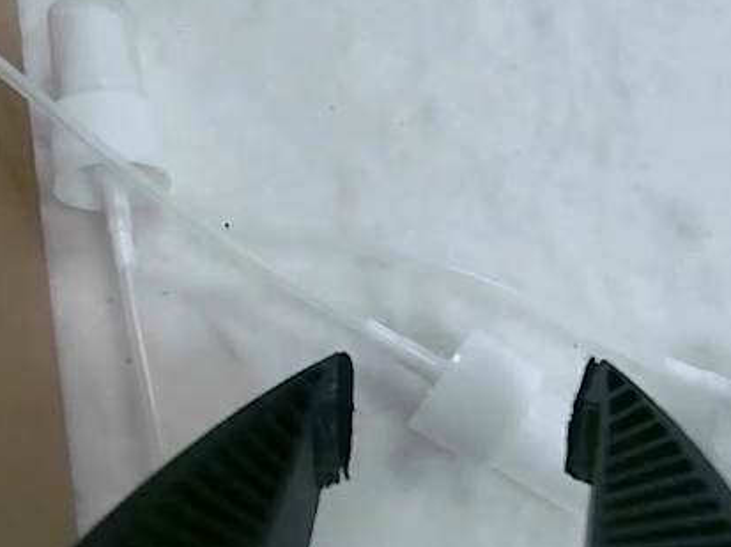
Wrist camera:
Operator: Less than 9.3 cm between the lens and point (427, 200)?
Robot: No
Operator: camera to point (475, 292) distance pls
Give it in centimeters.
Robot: Around 17.4 cm
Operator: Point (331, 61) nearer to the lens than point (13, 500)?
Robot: No
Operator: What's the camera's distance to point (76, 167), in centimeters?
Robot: Around 16.9 cm
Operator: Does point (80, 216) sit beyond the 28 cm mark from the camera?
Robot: No
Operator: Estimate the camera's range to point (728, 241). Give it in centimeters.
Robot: Around 17.1 cm
